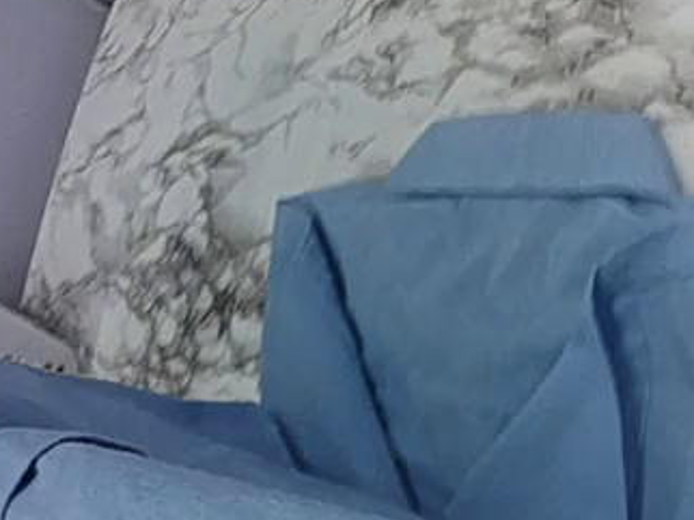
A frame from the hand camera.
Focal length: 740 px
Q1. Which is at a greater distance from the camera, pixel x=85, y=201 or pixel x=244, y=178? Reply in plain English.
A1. Of pixel x=85, y=201 and pixel x=244, y=178, the more distant from the viewpoint is pixel x=85, y=201.

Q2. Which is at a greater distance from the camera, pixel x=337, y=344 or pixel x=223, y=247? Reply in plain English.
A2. Of pixel x=337, y=344 and pixel x=223, y=247, the more distant from the viewpoint is pixel x=223, y=247.

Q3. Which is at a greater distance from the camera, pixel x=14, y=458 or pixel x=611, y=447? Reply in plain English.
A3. Of pixel x=14, y=458 and pixel x=611, y=447, the more distant from the viewpoint is pixel x=611, y=447.

